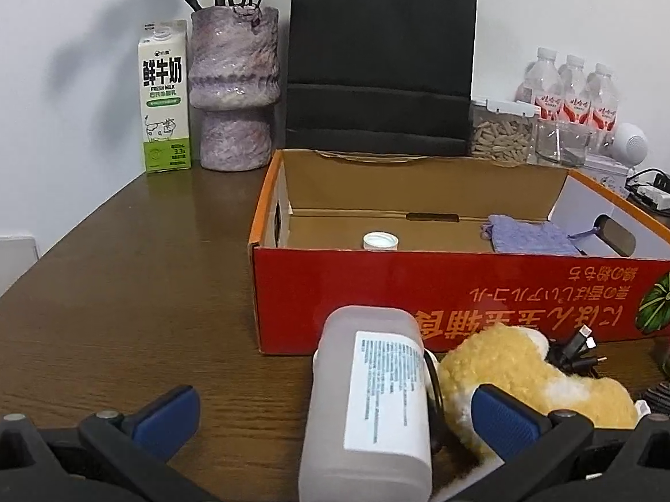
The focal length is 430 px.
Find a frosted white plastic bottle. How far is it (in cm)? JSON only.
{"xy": [367, 430], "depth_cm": 12.5}
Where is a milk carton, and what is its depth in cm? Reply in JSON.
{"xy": [162, 45], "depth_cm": 51.7}
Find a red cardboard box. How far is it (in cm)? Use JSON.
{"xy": [634, 280], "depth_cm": 23.6}
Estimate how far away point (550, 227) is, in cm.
42.1
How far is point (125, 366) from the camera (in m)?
0.23
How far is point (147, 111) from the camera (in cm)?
55.9
